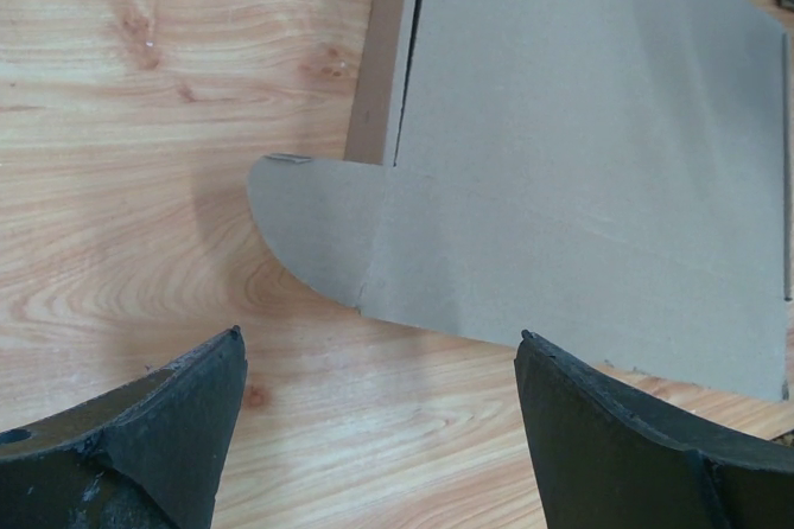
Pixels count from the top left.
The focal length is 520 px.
Is the cardboard at (563,205) within 4 cm of the gripper's line of approach?
no
How far does the TCP still need to travel forward to reach the level of the cardboard at (563,205)?
9.3 cm
